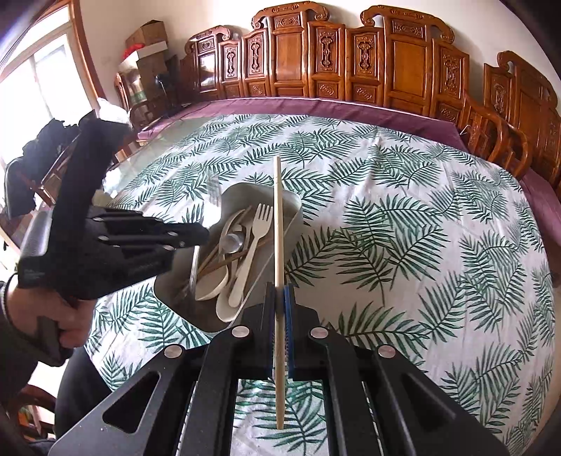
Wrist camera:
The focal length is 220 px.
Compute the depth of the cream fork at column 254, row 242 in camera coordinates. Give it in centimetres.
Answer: 29.1 cm.
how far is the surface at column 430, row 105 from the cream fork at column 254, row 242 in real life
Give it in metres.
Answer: 1.174 m.
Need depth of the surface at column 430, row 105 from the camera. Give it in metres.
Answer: 0.765 m.
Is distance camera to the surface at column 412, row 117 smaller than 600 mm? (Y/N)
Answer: N.
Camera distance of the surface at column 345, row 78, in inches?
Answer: 36.0 in.
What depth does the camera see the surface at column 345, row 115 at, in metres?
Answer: 0.834 m.
